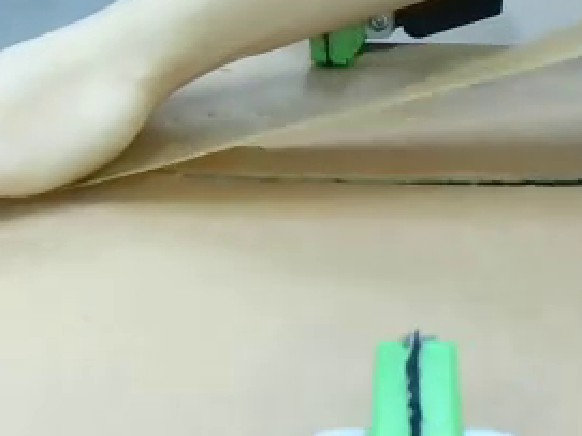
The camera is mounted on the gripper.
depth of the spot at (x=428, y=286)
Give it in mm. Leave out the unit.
205
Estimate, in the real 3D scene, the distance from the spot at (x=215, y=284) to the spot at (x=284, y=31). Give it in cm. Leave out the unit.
10.1
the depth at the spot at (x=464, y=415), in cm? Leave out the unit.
16.5
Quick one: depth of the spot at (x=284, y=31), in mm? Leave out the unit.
265
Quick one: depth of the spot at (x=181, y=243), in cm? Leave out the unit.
23.1
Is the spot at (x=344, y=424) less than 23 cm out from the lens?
yep
